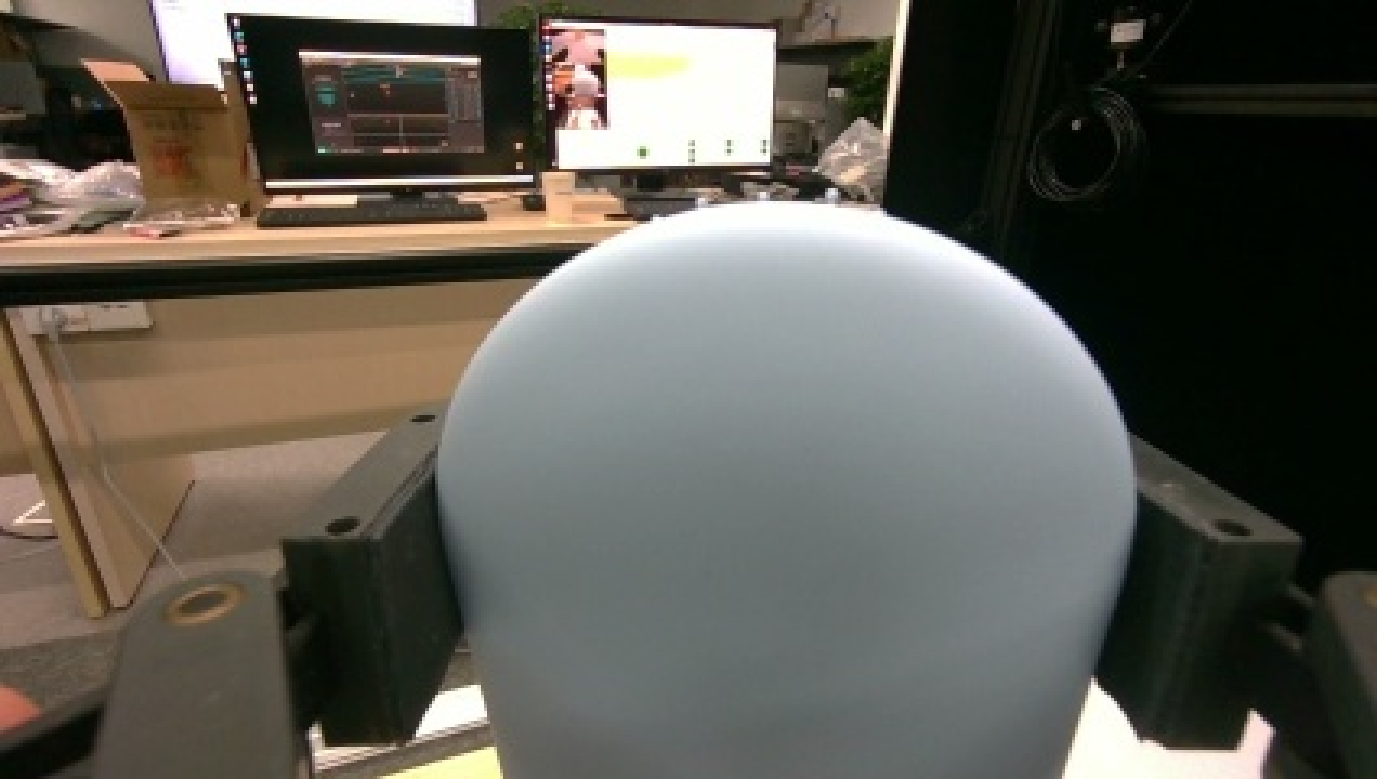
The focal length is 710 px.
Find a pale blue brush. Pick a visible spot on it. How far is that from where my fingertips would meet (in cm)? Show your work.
Where the fingertips would meet: at (749, 436), depth ≈ 11.4 cm
Pale blue brush: at (787, 488), depth ≈ 6.6 cm
Ahead = object depth − fingertip depth = 6.6 − 11.4 = -4.8 cm
Right of the fingertips ≈ 0.0 cm
Down from the fingertips ≈ 0.2 cm
Distance = √(ahead² + right² + down²) = √((-4.8)² + 0.0² + 0.2²) = 4.8 cm
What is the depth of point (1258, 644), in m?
0.069
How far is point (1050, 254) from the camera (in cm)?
120.5
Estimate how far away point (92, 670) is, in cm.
132.0
